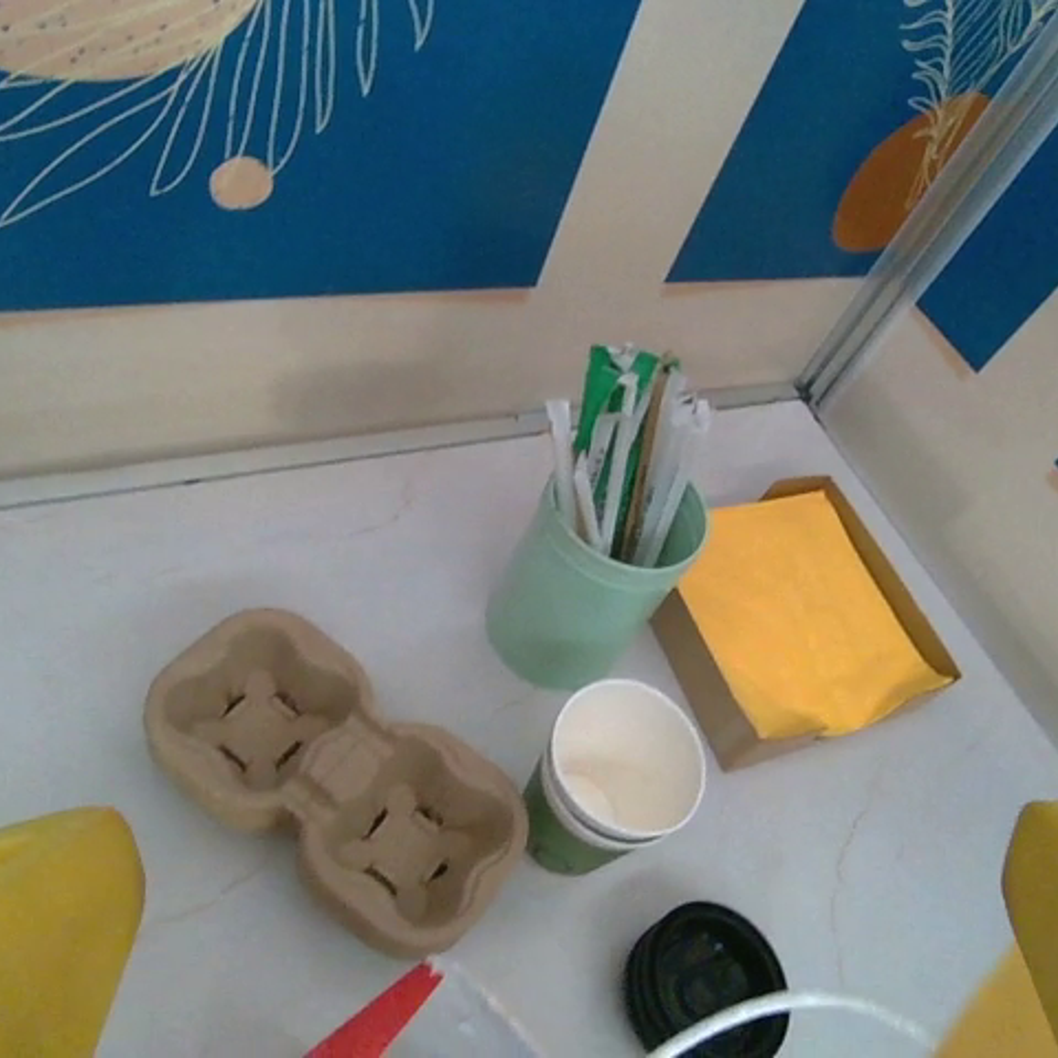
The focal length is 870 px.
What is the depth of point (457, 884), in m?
0.462
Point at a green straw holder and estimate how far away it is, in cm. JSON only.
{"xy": [589, 585], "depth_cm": 52.2}
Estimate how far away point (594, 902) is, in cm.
53.7
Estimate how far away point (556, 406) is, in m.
0.505
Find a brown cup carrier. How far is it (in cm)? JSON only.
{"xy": [336, 772], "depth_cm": 45.8}
